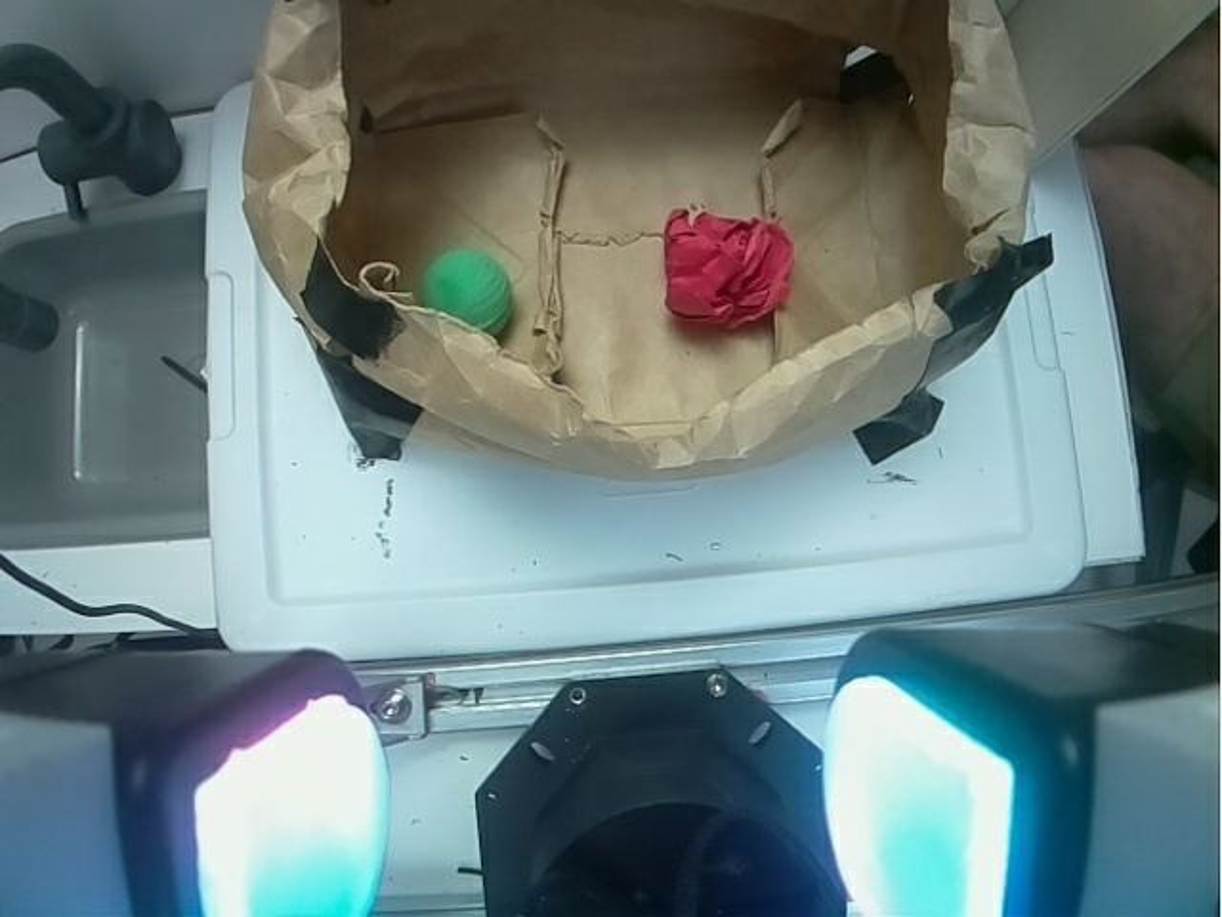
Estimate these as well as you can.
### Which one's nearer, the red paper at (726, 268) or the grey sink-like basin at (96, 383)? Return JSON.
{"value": "red paper"}

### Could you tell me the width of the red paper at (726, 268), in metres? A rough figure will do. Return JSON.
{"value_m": 0.06}

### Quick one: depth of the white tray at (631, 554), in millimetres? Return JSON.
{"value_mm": 287}

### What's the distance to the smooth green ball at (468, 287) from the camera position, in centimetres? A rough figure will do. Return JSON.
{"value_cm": 28}

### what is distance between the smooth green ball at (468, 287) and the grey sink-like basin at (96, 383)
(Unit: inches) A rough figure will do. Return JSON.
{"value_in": 8}

